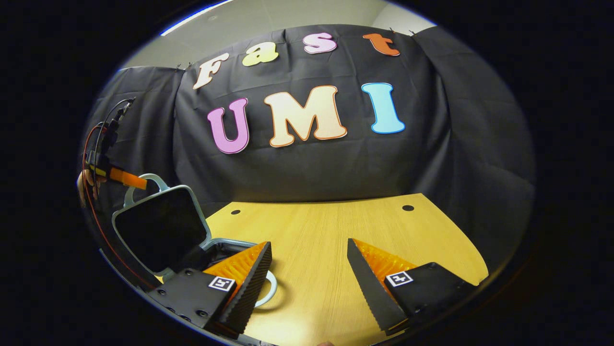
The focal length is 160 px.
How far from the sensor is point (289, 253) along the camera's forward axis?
425 mm

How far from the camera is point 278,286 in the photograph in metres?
0.29

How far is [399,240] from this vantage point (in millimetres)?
395

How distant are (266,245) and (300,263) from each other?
31.0cm

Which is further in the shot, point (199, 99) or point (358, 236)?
point (199, 99)

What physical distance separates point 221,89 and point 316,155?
0.71 meters

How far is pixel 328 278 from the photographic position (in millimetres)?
308

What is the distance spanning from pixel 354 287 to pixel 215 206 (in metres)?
0.91

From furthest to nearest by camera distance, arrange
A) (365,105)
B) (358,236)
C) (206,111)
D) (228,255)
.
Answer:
(206,111) > (365,105) > (358,236) > (228,255)

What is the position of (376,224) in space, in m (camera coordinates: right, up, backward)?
(0.260, -0.202, -0.505)

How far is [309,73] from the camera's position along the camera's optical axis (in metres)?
0.59

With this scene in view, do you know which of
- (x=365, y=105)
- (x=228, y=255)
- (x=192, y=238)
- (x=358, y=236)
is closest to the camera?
(x=192, y=238)

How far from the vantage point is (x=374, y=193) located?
27.38 inches

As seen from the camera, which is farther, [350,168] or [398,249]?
[350,168]

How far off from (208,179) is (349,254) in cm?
91.3

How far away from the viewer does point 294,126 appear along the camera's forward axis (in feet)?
2.15

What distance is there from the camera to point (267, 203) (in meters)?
0.79

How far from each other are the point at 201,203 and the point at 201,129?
55.2 centimetres

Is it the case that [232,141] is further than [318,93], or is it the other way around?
[232,141]

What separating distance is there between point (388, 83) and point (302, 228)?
864 millimetres

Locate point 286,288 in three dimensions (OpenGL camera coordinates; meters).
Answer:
(-0.051, -0.318, -0.285)

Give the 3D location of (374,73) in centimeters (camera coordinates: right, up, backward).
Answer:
(34.3, 59.1, -54.4)

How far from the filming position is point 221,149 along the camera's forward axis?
71.3cm
